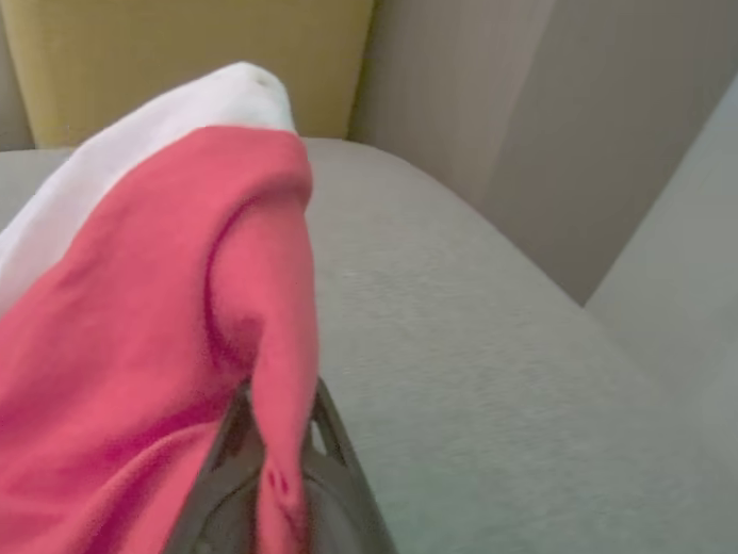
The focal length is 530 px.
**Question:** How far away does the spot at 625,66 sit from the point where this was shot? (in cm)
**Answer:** 43.6

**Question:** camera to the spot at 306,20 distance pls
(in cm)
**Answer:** 45.7

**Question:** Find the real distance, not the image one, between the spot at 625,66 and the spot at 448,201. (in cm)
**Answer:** 17.3

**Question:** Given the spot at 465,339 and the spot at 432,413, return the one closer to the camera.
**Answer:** spot at 432,413

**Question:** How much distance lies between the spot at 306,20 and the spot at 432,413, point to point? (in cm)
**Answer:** 36.8

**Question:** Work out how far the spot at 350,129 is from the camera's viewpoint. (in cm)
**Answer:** 58.4

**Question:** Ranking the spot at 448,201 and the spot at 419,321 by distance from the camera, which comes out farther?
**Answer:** spot at 448,201

